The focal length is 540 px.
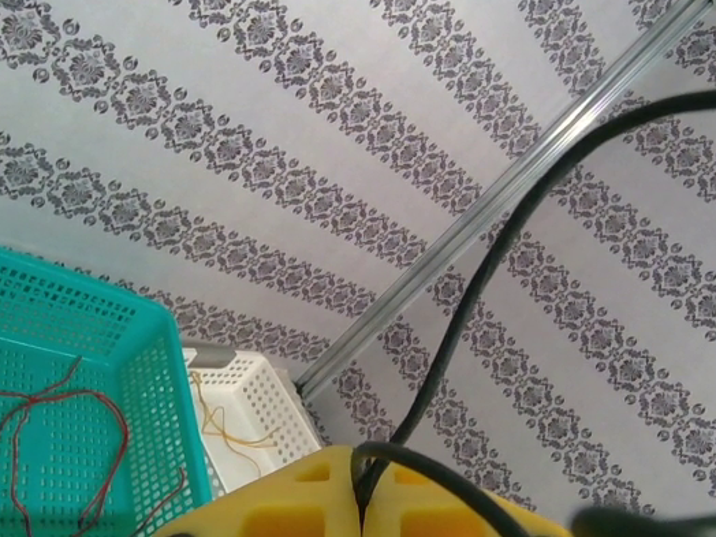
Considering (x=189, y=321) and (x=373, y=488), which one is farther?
(x=189, y=321)

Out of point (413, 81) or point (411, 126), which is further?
point (411, 126)

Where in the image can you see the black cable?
(487, 268)

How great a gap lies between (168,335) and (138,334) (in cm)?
5.0

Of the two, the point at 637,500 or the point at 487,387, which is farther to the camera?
the point at 487,387

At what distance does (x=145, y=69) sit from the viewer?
0.551 metres

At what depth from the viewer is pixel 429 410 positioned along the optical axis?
3.032 ft

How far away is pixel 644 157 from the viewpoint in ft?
2.686

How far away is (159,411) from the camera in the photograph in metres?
0.640

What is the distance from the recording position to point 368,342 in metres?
1.038

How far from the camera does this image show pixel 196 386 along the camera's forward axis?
80.1 centimetres

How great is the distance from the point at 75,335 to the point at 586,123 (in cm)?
82.9

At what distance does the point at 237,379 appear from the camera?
859 millimetres

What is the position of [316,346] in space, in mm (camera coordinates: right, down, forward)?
(-80, 150, 1036)

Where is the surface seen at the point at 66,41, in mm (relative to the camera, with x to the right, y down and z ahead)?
(-272, -212, 502)

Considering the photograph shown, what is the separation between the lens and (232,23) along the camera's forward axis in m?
0.561

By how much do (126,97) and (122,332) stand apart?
0.314 metres

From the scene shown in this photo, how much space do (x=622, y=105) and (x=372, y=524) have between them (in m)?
0.946
